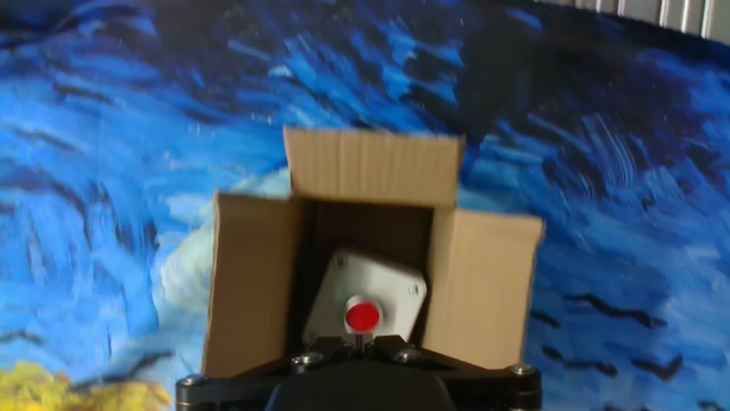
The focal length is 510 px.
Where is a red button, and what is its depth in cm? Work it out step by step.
Pixel: (363, 314)
Edge pixels: (346, 317), (379, 317)
Size in pixels = 379 - 346 = 33 px
Actual size ~ 2.3 cm
Distance from the camera = focal length * actual size / size in pixels = 510 * 2.3 / 33 = 35.5 cm
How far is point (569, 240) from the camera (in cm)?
45.0
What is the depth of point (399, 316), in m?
0.36
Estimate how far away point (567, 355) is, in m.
0.45
